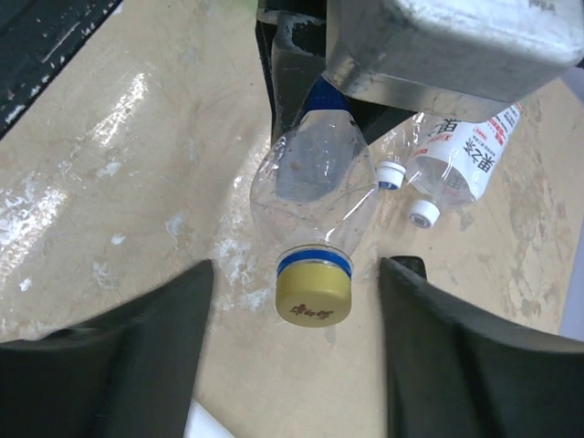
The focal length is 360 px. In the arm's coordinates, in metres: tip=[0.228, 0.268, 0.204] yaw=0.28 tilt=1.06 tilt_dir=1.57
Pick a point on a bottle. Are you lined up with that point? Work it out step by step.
Bottle: at (313, 195)
Where the gripper would land, going straight down: (295, 267)
Offset right in the image: about 0.008 m
Offset up in the image: about 0.031 m
Image right, in the arm's axes = (cos(yaw), sin(yaw)) = (cos(0.28), sin(0.28)) = (0.961, 0.276)
Image up, in the arm's axes = (-sin(yaw), cos(yaw)) = (-0.276, 0.961)
Move = offset right * image right + offset up * image up = 0.008 * (0.961, 0.276) + 0.031 * (-0.276, 0.961) = (-0.001, 0.032) m
Goal = tip + move = (0.228, 0.268) + (-0.001, 0.032) = (0.227, 0.300) m
Length of the move = sqrt((-0.001)^2 + 0.032^2) = 0.032 m
Lined up (within 0.02 m)? 0.032 >= 0.02, so no
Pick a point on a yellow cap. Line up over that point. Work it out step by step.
Yellow cap: at (313, 291)
Where the gripper would land, going straight down: (295, 267)
Offset right in the image: about -0.002 m
Offset up in the image: about -0.009 m
Image right, in the arm's axes = (cos(yaw), sin(yaw)) = (cos(0.28), sin(0.28)) = (0.961, 0.276)
Image up, in the arm's axes = (-sin(yaw), cos(yaw)) = (-0.276, 0.961)
Move = offset right * image right + offset up * image up = -0.002 * (0.961, 0.276) + (-0.009) * (-0.276, 0.961) = (0.001, -0.009) m
Goal = tip + move = (0.228, 0.268) + (0.001, -0.009) = (0.229, 0.259) m
Length of the move = sqrt(0.001^2 + (-0.009)^2) = 0.009 m
Lined up to begin with (within 0.02 m)? 0.009 < 0.02, so yes
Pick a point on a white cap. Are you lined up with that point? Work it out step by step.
White cap: at (424, 213)
Where the gripper would land, going straight down: (295, 267)
Offset right in the image: about 0.219 m
Offset up in the image: about 0.057 m
Image right, in the arm's axes = (cos(yaw), sin(yaw)) = (cos(0.28), sin(0.28)) = (0.961, 0.276)
Image up, in the arm's axes = (-sin(yaw), cos(yaw)) = (-0.276, 0.961)
Move = offset right * image right + offset up * image up = 0.219 * (0.961, 0.276) + 0.057 * (-0.276, 0.961) = (0.195, 0.115) m
Goal = tip + move = (0.228, 0.268) + (0.195, 0.115) = (0.423, 0.383) m
Length of the move = sqrt(0.195^2 + 0.115^2) = 0.226 m
Lined up (within 0.02 m)? 0.226 >= 0.02, so no
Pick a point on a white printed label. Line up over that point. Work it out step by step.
White printed label: at (473, 146)
Where the gripper would land, going straight down: (295, 267)
Offset right in the image: about 0.269 m
Offset up in the image: about 0.131 m
Image right, in the arm's axes = (cos(yaw), sin(yaw)) = (cos(0.28), sin(0.28)) = (0.961, 0.276)
Image up, in the arm's axes = (-sin(yaw), cos(yaw)) = (-0.276, 0.961)
Move = offset right * image right + offset up * image up = 0.269 * (0.961, 0.276) + 0.131 * (-0.276, 0.961) = (0.222, 0.200) m
Goal = tip + move = (0.228, 0.268) + (0.222, 0.200) = (0.450, 0.468) m
Length of the move = sqrt(0.222^2 + 0.200^2) = 0.299 m
Lined up to begin with (within 0.02 m)? 0.299 >= 0.02, so no
